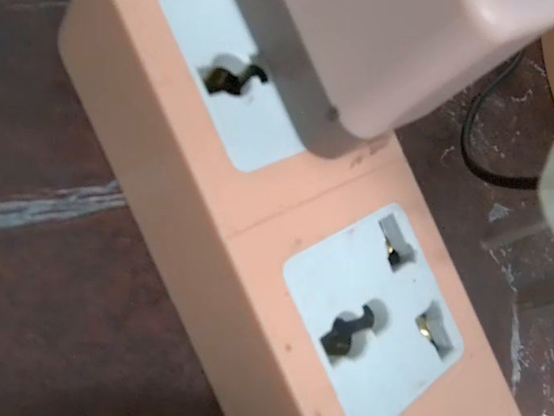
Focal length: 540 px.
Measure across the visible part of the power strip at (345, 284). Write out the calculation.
Actual size ≈ 5.5 cm
Endpoints: (198, 352), (442, 241)
Apparent size = √((442 − 198)² + (352 − 241)²) = 268 px
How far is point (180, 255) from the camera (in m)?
0.102
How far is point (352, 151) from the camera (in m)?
0.104
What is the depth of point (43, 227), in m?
0.103
